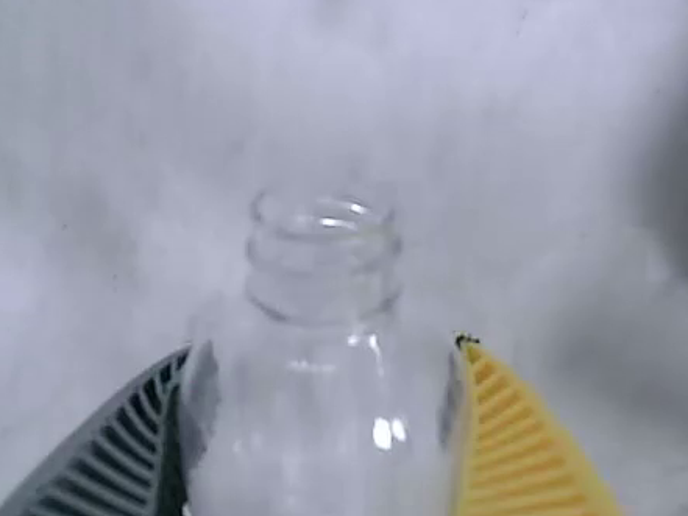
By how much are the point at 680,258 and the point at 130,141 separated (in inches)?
4.74

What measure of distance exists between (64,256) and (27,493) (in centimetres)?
5.8

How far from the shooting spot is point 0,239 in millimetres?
144

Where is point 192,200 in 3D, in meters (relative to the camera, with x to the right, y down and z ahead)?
(-0.032, -0.012, 0.146)

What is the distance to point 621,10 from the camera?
0.477 feet

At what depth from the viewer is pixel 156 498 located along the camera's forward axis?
106 millimetres

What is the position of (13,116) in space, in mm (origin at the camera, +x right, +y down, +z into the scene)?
(-67, -29, 139)

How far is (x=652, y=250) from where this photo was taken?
158 millimetres

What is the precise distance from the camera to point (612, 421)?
0.167 meters

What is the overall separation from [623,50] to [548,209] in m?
0.035

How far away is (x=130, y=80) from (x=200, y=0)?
21 mm

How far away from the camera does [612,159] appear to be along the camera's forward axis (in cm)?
15.2

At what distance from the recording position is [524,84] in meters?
0.147

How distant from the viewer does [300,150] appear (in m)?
0.146
